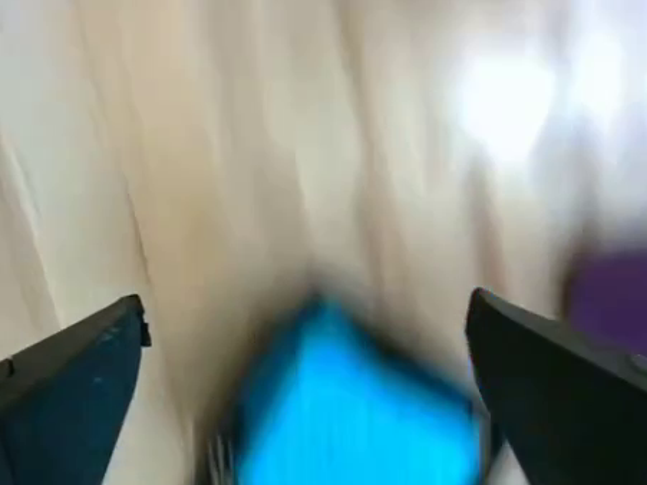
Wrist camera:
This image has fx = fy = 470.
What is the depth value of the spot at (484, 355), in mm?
103 mm
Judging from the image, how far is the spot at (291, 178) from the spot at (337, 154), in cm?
3.0 cm
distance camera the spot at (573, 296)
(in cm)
34.3 cm
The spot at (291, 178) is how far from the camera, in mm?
250 mm
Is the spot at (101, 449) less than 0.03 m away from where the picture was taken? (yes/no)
no
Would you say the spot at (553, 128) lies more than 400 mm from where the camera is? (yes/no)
no
